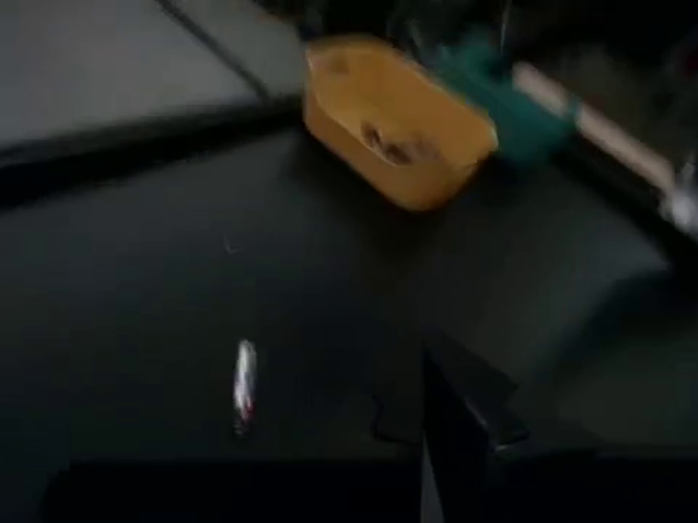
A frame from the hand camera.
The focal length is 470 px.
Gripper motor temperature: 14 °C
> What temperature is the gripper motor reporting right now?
The gripper motor is reporting 14 °C.
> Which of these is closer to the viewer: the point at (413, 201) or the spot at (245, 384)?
The spot at (245, 384) is the nearer one.
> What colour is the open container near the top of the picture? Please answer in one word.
Orange
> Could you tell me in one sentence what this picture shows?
A dim, blurry view of a dark surface with a small shiny elongated object lying on it, a yellow-orange container near the top, and part of a dark gripper at the bottom.
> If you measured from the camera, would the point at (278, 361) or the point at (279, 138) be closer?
the point at (278, 361)
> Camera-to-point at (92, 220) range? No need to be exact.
28 cm, roughly.
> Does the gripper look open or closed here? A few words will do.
Hard to tell, too dark
